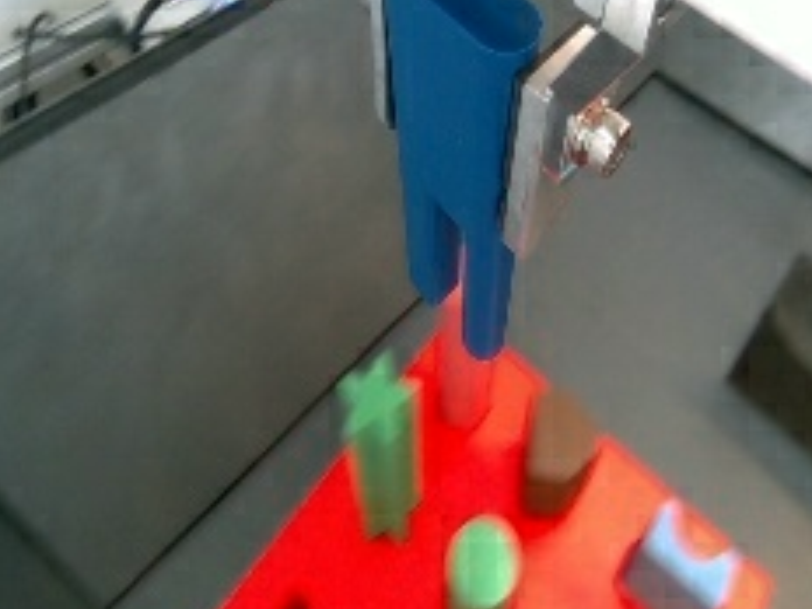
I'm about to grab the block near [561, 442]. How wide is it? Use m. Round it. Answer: I'd estimate 0.04 m.
